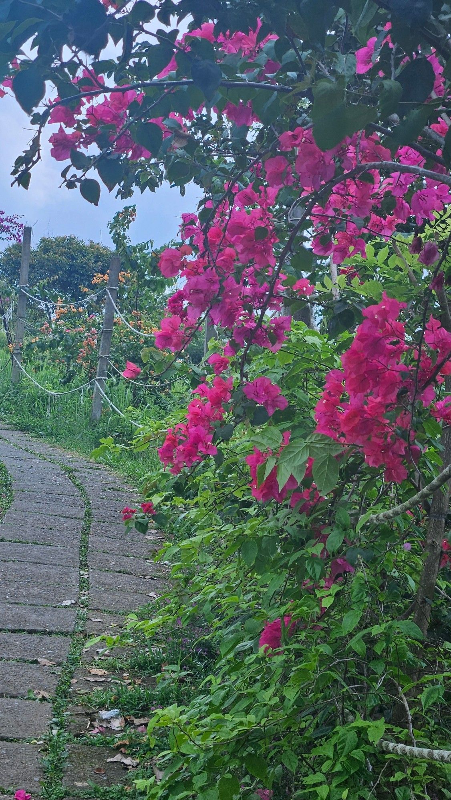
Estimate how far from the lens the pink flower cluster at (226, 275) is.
7.9 ft
